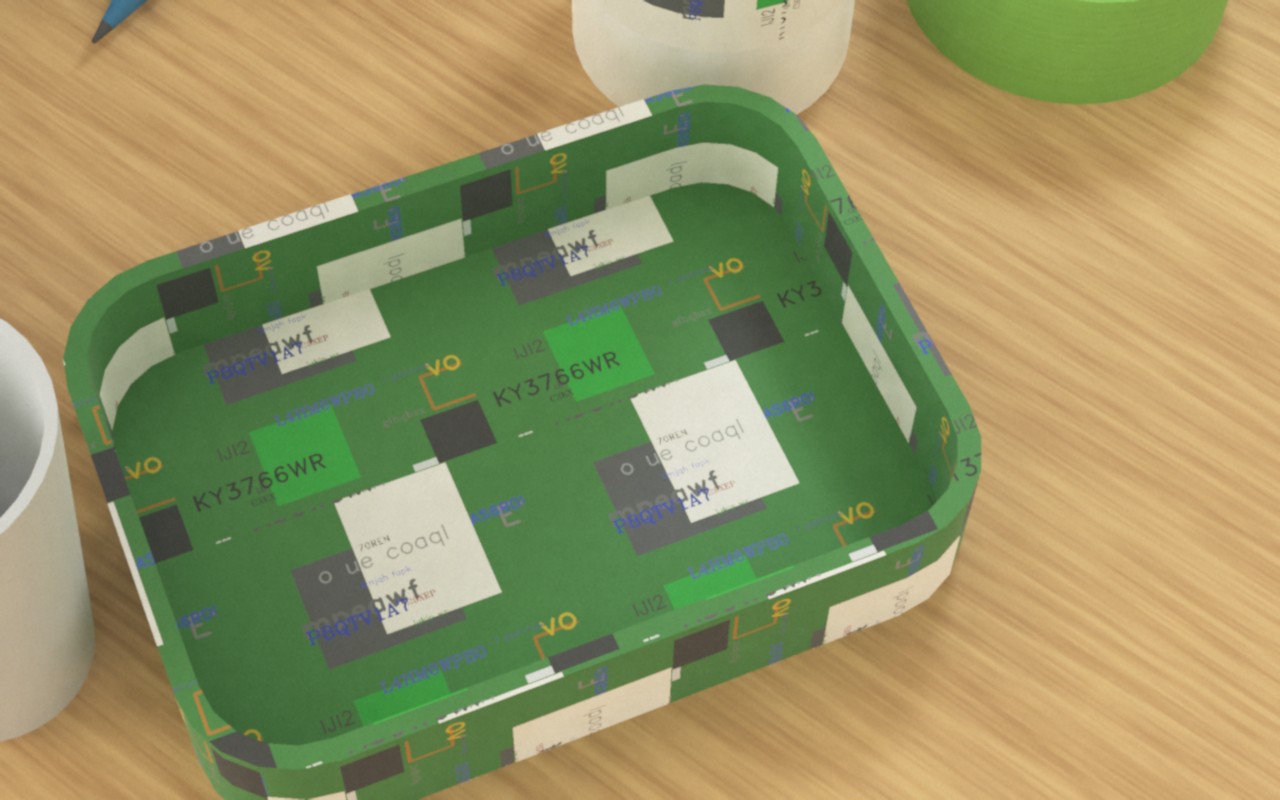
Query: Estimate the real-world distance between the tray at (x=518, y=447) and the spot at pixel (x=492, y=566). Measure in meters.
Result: They're about 0.038 m apart.
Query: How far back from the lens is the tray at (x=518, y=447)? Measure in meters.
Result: Its depth is about 0.676 m.
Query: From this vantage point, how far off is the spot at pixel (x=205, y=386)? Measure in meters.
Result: The depth is 0.685 m.
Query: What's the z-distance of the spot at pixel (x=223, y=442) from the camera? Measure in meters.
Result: 0.675 m from the camera.
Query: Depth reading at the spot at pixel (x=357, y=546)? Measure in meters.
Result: It's roughly 0.659 m from the lens.
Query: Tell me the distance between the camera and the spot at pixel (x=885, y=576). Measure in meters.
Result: Around 0.627 m.
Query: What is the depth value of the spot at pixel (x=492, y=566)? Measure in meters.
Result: 0.656 m, roughly.
